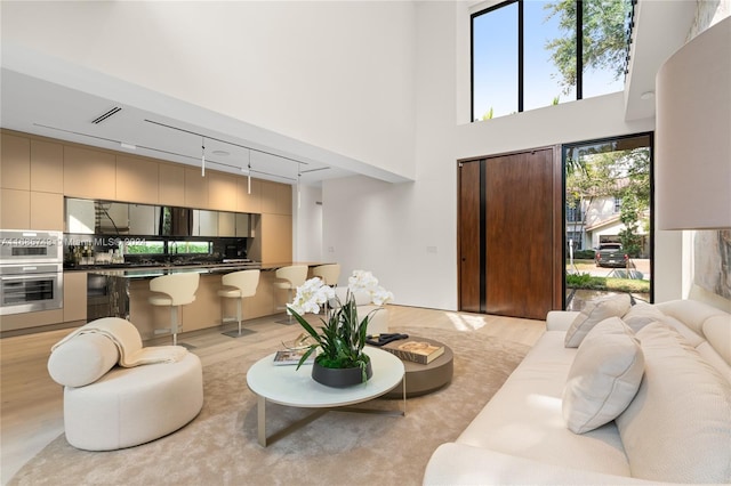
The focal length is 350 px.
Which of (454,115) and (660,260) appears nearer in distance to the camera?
(660,260)

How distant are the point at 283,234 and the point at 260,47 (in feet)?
16.9

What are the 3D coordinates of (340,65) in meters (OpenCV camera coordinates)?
(-0.32, -2.32, 4.59)

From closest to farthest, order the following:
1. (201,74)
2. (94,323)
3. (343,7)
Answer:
(94,323)
(201,74)
(343,7)

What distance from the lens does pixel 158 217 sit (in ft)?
20.5

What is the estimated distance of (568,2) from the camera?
214 inches

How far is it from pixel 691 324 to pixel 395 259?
4.95m

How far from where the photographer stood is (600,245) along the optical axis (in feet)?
16.1

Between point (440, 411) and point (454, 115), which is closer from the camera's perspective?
point (440, 411)

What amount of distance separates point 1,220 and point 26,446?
3806mm

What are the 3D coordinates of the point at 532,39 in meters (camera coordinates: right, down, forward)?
(2.73, -3.32, 5.71)

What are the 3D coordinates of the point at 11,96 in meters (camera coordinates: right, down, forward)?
(-3.57, -1.48, 3.54)

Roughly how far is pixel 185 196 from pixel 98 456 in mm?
5232

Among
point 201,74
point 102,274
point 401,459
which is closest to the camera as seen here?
point 401,459

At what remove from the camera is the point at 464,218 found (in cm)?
598

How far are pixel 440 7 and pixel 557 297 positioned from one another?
5300 millimetres

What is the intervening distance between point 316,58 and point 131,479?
422 centimetres

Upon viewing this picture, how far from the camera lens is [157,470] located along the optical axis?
5.84ft

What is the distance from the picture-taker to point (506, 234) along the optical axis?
5586mm

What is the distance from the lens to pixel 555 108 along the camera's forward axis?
5.20 metres

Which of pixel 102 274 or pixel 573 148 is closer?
pixel 102 274

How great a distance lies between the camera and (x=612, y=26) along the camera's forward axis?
5055 millimetres

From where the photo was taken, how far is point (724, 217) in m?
0.55
